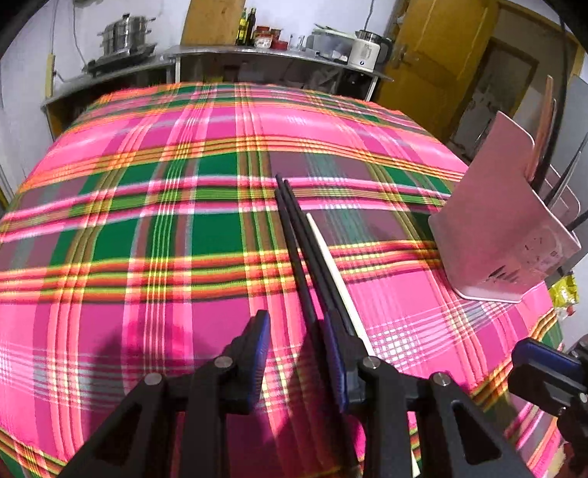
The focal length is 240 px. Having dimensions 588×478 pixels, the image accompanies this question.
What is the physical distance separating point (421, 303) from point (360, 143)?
0.719 feet

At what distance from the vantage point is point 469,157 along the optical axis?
9.214ft

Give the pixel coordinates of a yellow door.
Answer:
[434, 49]

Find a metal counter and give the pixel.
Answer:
[223, 49]

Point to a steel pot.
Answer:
(126, 34)

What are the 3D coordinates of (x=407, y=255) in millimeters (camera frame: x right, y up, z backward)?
(91, -12, -175)

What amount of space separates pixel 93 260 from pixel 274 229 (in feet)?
0.43

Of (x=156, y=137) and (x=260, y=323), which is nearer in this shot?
(x=260, y=323)

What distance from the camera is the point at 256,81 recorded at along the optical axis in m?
1.18

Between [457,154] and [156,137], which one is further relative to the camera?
[457,154]

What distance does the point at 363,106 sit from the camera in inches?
17.60

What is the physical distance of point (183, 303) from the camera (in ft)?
0.39

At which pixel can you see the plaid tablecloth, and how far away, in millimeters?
[145, 222], 145 millimeters

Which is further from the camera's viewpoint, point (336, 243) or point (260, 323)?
point (336, 243)

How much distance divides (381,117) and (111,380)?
55.5cm

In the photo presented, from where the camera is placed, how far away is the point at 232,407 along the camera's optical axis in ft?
0.20

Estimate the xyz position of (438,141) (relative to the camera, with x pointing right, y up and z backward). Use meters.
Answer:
(0.318, 0.223, -0.424)

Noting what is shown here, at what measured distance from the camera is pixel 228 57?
1.01 m

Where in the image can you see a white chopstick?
(330, 261)

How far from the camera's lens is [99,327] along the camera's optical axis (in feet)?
0.31

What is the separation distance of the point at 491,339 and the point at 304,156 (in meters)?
0.25

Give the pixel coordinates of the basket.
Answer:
(500, 222)

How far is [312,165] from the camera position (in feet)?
0.72
